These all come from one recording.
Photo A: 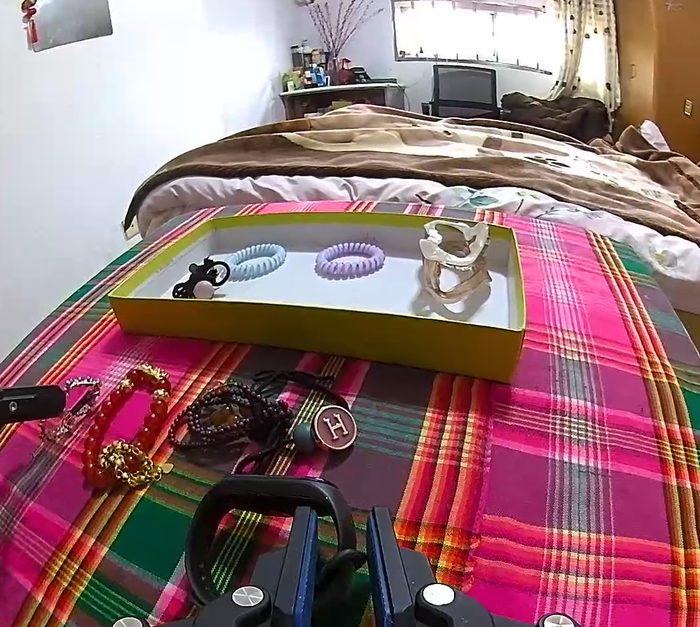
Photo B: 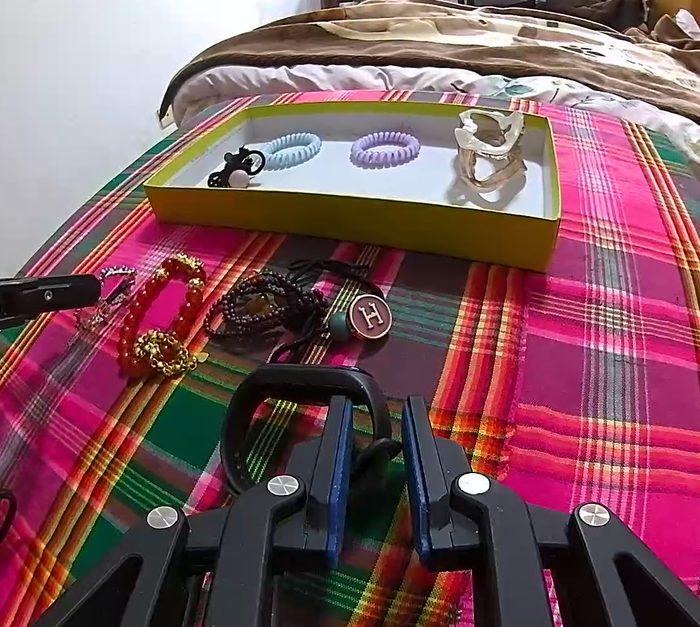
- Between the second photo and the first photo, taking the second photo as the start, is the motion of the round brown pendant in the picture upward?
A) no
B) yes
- A) no
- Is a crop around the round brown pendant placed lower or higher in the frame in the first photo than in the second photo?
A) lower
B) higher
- A) lower
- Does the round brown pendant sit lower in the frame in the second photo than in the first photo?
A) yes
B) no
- B) no
